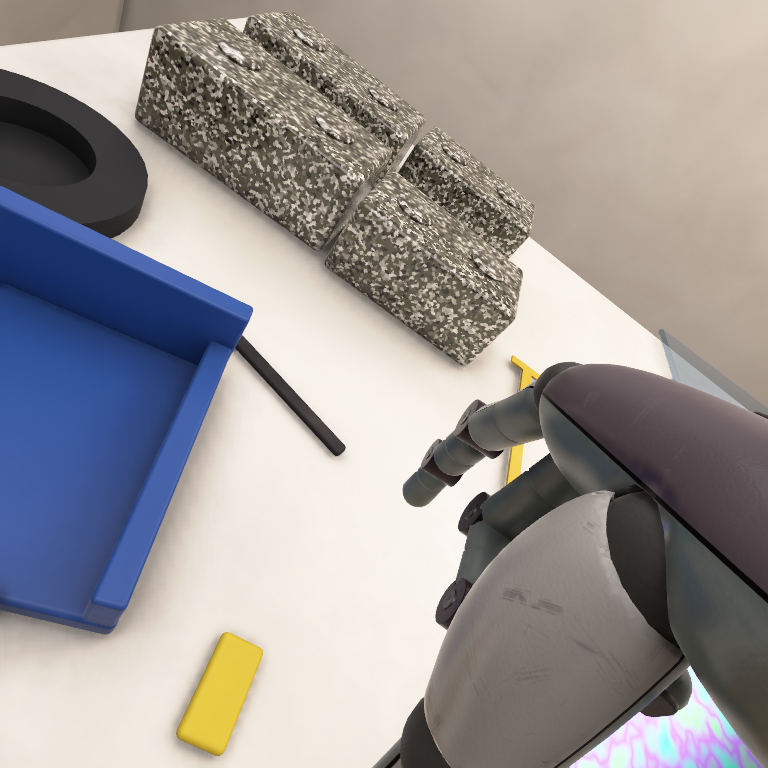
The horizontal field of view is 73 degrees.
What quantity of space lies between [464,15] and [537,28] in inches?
9.47

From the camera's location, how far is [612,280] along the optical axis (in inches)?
81.49

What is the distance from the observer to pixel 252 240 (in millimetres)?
582

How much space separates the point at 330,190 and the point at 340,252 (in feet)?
0.224

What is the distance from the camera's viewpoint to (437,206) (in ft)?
2.154

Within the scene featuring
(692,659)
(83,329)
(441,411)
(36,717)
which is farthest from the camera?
(441,411)

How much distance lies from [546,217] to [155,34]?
1.725 meters

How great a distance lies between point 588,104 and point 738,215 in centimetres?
65.8

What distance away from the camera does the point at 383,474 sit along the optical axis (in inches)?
18.94

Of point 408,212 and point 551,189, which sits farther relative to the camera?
point 551,189

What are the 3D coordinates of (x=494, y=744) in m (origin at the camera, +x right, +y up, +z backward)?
(0.017, -0.057, -0.081)

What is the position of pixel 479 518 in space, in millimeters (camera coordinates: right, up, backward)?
(31, -44, -169)

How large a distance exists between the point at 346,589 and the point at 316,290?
33.2cm

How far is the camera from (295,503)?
414 millimetres

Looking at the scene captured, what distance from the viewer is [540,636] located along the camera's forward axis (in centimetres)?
7.7

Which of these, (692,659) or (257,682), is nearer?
(692,659)

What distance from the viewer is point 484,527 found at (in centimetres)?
16.6

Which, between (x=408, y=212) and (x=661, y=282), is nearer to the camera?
(x=408, y=212)

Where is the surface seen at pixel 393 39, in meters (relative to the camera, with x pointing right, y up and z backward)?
(0.033, 1.191, -1.790)

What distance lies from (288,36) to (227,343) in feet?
1.757

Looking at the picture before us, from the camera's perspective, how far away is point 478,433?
17.0cm

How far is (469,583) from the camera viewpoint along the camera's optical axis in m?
0.148

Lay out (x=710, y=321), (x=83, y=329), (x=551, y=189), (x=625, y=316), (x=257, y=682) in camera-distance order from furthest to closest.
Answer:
(x=710, y=321)
(x=551, y=189)
(x=625, y=316)
(x=83, y=329)
(x=257, y=682)
